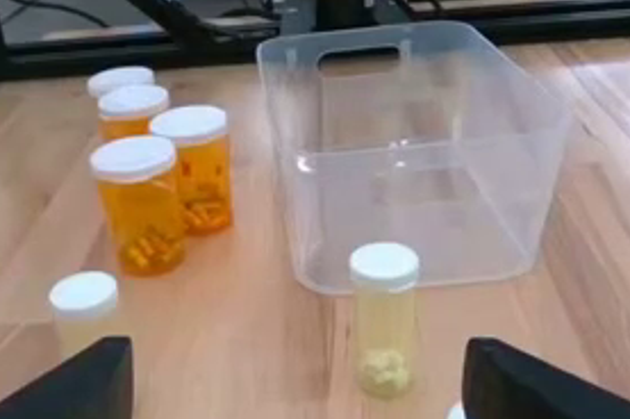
Measured along its longest side, the small bottles at pixel (383,317) is about 2.5 inches.
The breadth of the small bottles at pixel (383,317) is about 0.9 inches.
